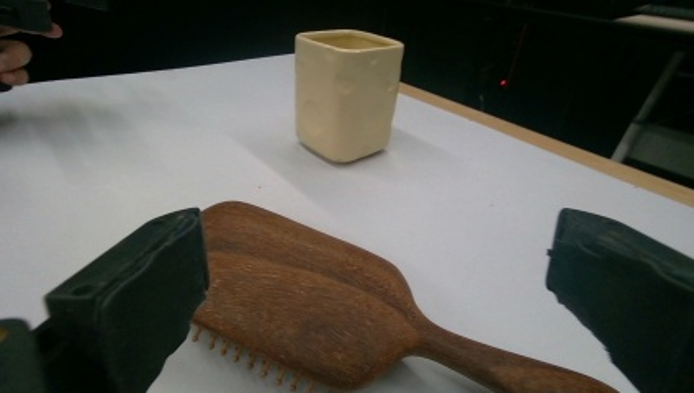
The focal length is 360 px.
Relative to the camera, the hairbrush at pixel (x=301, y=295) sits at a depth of 0.163 meters.
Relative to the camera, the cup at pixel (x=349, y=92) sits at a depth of 0.307 meters.
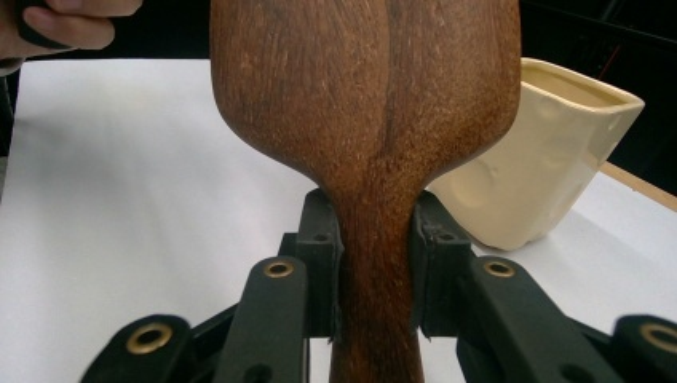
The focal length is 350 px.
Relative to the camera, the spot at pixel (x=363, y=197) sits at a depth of 0.084 meters.
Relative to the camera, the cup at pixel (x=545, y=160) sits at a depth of 0.190 meters.
